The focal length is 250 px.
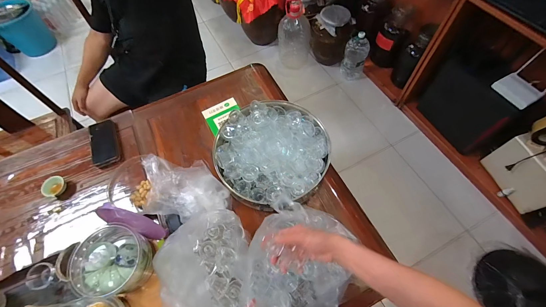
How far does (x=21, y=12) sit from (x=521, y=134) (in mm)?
3132

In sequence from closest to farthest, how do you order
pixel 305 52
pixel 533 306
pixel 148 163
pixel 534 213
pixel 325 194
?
pixel 148 163
pixel 325 194
pixel 533 306
pixel 534 213
pixel 305 52

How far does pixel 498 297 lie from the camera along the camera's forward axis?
110.8 centimetres

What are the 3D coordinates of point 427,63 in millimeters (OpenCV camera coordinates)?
(789, -460, 1290)

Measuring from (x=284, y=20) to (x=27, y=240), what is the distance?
5.168 feet

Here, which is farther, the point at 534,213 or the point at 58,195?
the point at 534,213

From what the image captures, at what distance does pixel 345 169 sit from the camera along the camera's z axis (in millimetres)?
1820

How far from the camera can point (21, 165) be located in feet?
2.566

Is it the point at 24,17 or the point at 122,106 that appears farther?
the point at 24,17

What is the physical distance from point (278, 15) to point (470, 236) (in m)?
1.686

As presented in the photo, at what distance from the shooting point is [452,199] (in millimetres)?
1380

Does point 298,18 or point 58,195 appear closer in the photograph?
point 58,195

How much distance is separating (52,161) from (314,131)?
81.6 cm

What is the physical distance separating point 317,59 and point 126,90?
120.8 cm

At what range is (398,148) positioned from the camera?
1.510 metres

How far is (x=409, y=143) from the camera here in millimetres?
1501

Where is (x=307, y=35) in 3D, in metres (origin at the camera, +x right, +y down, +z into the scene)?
(0.227, -0.768, 1.655)

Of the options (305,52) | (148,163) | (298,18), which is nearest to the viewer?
(148,163)

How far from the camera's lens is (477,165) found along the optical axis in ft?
4.311

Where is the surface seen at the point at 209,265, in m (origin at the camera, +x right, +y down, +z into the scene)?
(-0.148, 0.262, 0.590)

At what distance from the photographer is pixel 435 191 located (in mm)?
1426

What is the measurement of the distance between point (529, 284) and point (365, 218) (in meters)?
1.038

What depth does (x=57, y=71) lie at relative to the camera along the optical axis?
74.51 inches
